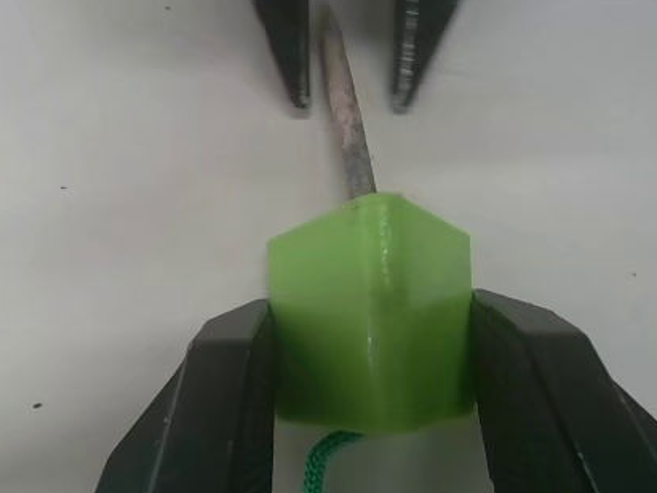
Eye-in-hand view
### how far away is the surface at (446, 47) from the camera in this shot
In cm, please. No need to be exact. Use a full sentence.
The camera sees the surface at (446, 47) at a depth of 12 cm.

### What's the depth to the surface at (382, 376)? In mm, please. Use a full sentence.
The depth of the surface at (382, 376) is 79 mm.

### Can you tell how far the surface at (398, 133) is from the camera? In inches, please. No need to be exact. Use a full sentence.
In camera coordinates, the surface at (398, 133) has a depth of 4 in.

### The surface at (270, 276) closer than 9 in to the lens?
Yes

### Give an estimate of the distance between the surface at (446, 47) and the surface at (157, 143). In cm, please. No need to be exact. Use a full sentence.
Measured point to point, the surface at (446, 47) and the surface at (157, 143) are 6 cm apart.

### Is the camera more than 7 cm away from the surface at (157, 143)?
Yes

